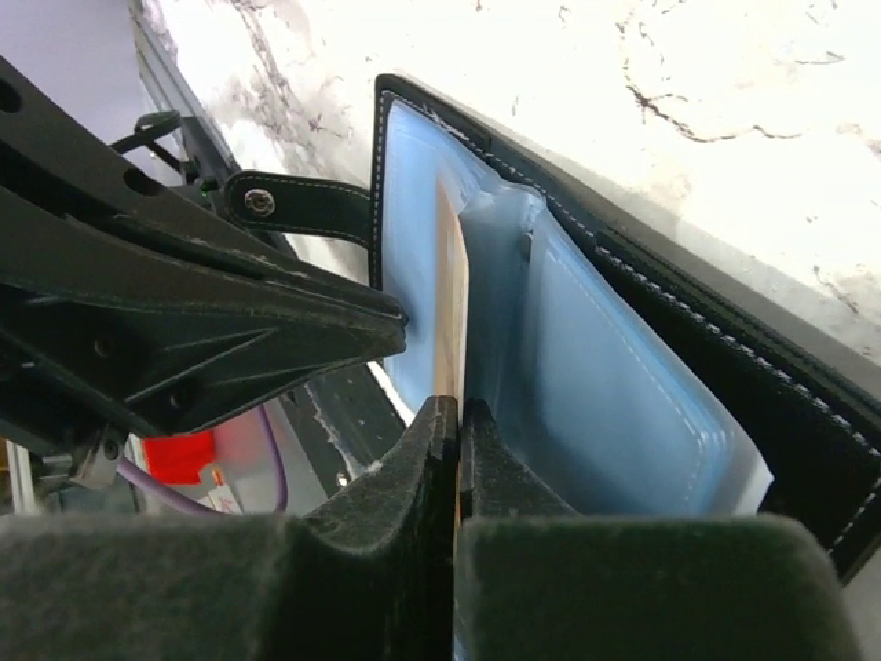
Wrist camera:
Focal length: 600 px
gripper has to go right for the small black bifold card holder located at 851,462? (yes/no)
yes
